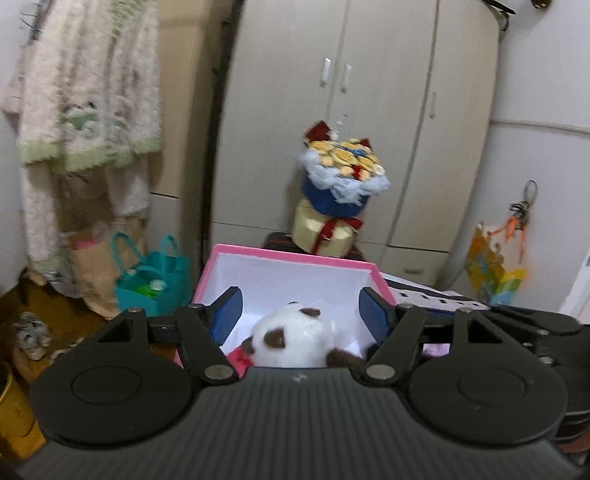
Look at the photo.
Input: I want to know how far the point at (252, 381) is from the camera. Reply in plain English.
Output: About 5.6 centimeters from the camera.
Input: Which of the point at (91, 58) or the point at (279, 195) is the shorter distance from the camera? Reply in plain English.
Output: Closer: the point at (91, 58)
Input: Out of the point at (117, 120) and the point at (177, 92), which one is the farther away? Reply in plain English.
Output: The point at (177, 92) is farther.
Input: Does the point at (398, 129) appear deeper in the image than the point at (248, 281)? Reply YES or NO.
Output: YES.
